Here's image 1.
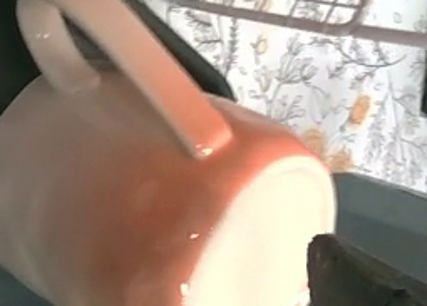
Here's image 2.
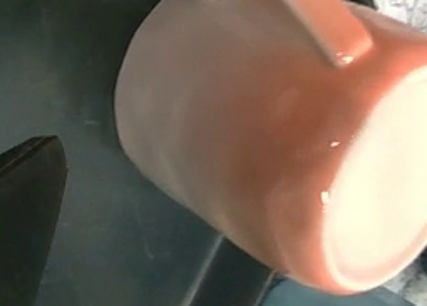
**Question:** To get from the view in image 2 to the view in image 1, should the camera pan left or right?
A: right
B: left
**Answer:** A

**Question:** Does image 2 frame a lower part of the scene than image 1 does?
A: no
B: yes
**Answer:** B

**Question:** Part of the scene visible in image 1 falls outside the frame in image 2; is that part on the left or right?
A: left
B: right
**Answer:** B

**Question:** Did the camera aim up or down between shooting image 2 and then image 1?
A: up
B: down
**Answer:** A

